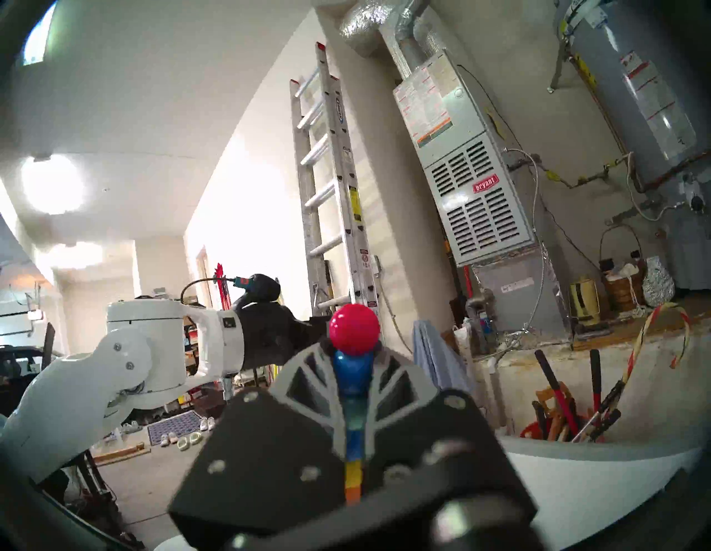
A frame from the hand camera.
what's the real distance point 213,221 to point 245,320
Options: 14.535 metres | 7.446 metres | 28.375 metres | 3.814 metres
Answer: 3.814 metres
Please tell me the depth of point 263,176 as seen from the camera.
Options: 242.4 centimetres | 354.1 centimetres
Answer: 242.4 centimetres
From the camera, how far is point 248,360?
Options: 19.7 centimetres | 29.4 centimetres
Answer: 29.4 centimetres
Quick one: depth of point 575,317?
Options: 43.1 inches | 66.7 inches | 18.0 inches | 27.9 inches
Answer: 43.1 inches
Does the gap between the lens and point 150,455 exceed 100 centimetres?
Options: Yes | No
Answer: Yes
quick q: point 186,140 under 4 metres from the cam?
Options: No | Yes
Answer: Yes
